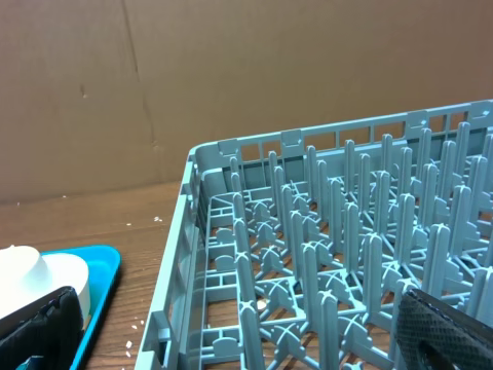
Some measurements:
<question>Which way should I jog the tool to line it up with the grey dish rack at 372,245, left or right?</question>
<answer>Going by the photo, right.</answer>
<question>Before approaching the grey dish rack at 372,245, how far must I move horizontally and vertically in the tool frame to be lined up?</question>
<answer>It's 0.104 m right and 0.081 m down in the gripper's frame.</answer>
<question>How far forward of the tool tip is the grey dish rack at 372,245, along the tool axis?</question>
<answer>Still 0.147 m.</answer>
